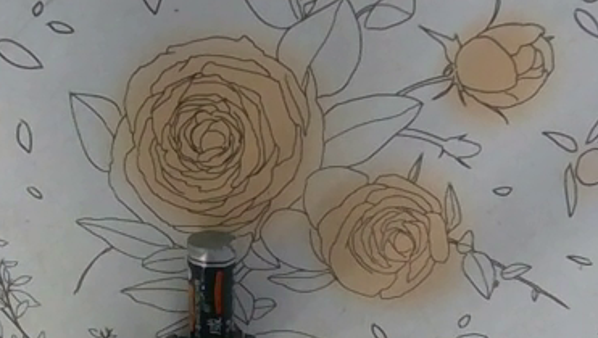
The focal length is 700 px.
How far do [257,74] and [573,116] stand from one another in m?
0.063

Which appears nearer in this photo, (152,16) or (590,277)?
(152,16)

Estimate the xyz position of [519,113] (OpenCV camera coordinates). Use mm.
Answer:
(43, -10, 145)

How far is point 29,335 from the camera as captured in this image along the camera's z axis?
0.455 ft

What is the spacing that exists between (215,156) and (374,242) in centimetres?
3.8

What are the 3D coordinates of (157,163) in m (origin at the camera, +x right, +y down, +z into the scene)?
(-0.028, -0.001, 0.135)

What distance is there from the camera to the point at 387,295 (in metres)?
0.150

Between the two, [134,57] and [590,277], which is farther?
[590,277]

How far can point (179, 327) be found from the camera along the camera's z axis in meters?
0.144

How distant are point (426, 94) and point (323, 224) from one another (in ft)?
0.105

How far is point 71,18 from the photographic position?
4.94 inches

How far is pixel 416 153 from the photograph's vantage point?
0.143 meters

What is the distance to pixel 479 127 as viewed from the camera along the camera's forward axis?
14.4 cm

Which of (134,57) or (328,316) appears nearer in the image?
(134,57)

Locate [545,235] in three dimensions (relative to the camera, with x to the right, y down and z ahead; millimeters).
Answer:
(51, 15, 153)

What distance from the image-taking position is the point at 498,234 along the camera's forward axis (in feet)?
0.495

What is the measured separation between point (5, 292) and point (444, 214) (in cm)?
9.2

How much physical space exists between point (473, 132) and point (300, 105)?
3.5cm

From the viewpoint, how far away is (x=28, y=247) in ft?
0.440

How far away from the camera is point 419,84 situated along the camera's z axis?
0.459ft
